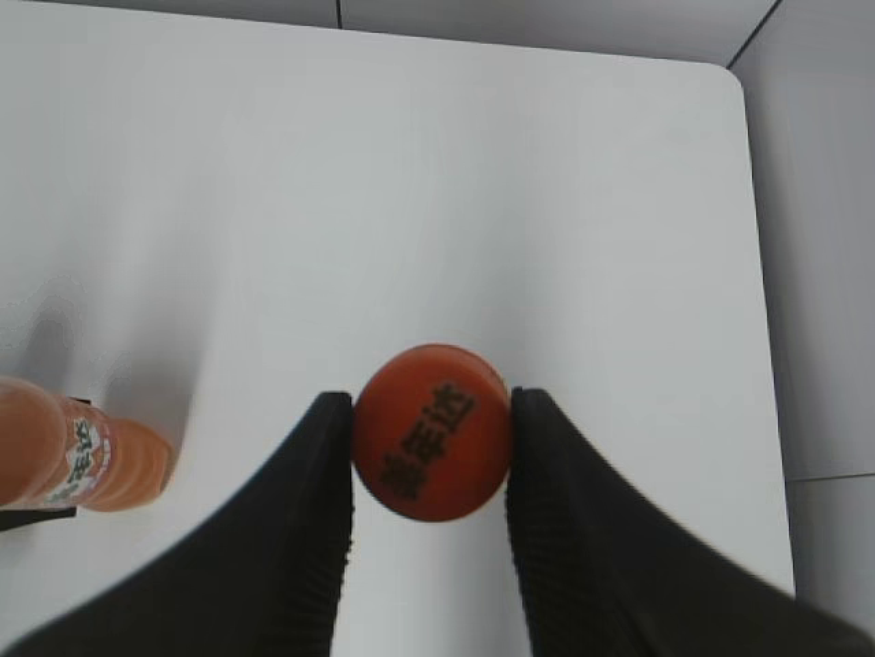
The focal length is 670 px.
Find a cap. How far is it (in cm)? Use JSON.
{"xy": [434, 431], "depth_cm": 11.3}
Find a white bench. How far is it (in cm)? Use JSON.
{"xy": [412, 179], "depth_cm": 55.1}
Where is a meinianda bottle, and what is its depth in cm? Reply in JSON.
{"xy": [69, 459], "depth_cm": 30.6}
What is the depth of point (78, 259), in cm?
51.0
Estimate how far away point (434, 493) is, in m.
0.113
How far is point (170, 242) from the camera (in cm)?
51.9
